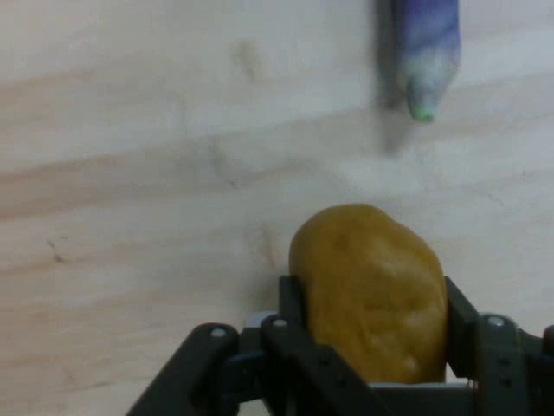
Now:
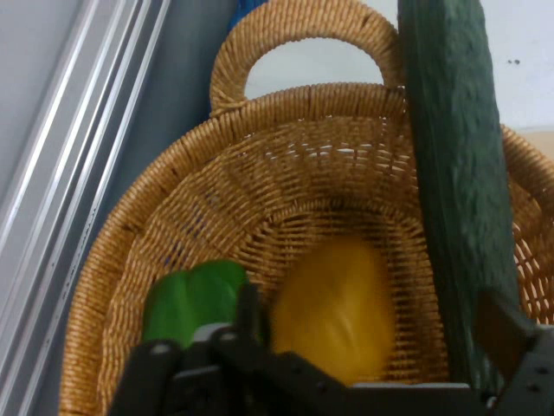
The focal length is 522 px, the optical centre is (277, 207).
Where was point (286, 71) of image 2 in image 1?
out of view
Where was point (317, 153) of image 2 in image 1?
out of view
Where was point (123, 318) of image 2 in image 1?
out of view
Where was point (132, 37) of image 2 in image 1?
out of view
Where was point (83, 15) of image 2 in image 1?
out of view
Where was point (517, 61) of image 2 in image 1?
out of view
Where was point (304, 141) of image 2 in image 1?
out of view
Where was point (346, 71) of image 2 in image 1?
out of view
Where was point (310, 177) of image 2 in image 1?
out of view
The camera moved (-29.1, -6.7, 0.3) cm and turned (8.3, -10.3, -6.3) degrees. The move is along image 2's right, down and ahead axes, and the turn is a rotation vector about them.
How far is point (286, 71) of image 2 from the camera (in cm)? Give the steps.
In image 1: out of view, so can't triangulate
Depth ≈ 37.9 cm
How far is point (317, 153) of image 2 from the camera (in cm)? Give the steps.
In image 1: out of view, so can't triangulate
Depth ≈ 31.2 cm
